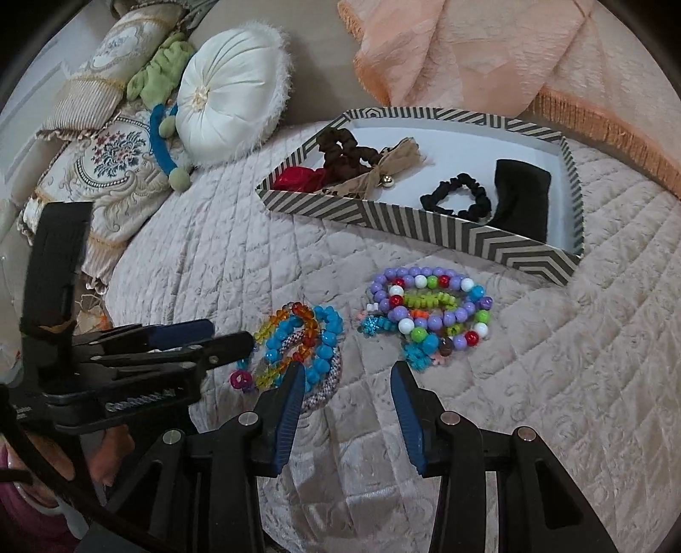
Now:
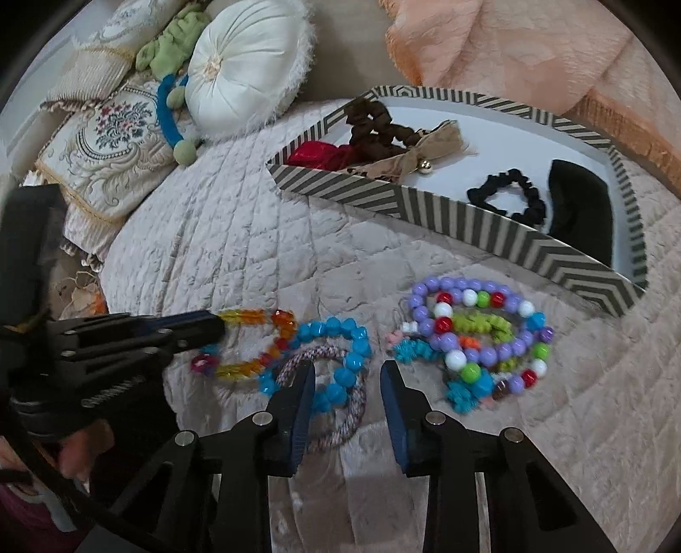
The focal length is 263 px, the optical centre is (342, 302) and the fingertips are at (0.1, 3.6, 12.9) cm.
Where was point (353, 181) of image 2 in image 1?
[326, 200]
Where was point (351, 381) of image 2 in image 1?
[330, 353]
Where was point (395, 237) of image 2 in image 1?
[362, 241]
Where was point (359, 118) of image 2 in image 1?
[329, 145]
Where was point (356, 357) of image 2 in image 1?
[329, 334]
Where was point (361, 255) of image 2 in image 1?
[336, 258]
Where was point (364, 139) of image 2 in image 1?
[335, 162]
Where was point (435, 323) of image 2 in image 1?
[389, 300]
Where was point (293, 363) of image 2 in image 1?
[285, 345]
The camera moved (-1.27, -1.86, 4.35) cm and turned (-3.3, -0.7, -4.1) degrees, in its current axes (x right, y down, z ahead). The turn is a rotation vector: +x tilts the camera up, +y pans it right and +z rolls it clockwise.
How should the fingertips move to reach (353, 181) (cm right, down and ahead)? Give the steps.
Same point in image 1: (326, 200)
Lens distortion: too large to triangulate
Estimated depth ≈ 17.7 cm
Right of the camera ≈ 0.8 cm
Down from the camera ≈ -8.8 cm
Offset = (right, down, depth) − fingertips = (0.8, -8.8, 17.7) − (0.1, 3.6, 12.9) = (0.7, -12.4, 4.8) cm
Would closing now pinch that exact spot? no
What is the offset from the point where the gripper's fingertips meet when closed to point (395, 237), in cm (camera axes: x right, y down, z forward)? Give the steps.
Same point in image 1: (362, 241)
Lens distortion: too large to triangulate
Estimated depth ≈ 18.2 cm
Right of the camera ≈ 3.8 cm
Down from the camera ≈ -4.7 cm
Offset = (right, down, depth) − fingertips = (3.8, -4.7, 18.2) − (0.1, 3.6, 12.9) = (3.7, -8.3, 5.3) cm
Would closing now pinch that exact spot? no
